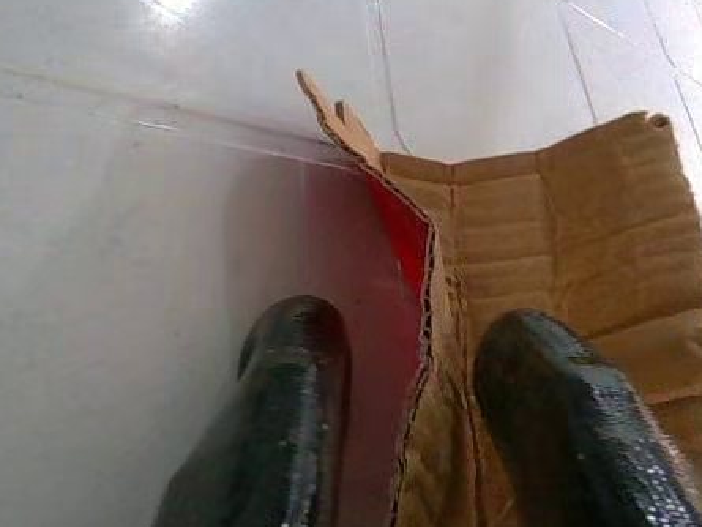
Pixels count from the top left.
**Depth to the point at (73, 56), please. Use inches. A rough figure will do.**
4in.

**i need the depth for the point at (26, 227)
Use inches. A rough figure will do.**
4in.

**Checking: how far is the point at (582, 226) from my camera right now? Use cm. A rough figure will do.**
15cm.

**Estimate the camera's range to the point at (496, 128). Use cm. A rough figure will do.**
18cm.

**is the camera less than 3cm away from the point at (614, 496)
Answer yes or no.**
No.

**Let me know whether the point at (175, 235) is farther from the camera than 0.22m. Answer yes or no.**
No.

